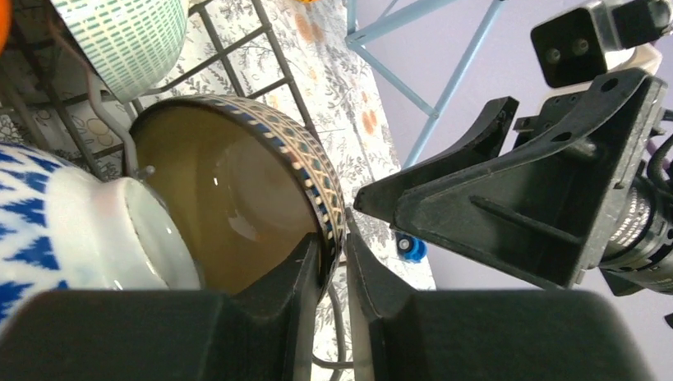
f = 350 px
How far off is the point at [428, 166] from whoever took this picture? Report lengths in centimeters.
20.4 centimeters.
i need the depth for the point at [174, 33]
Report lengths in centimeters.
14.5 centimeters.
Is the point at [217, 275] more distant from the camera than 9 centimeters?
Yep.
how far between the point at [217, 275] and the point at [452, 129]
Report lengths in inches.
23.7 inches.
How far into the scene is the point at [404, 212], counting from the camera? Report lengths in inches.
5.7 inches.
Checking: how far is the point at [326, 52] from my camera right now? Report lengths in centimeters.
50.9 centimeters.
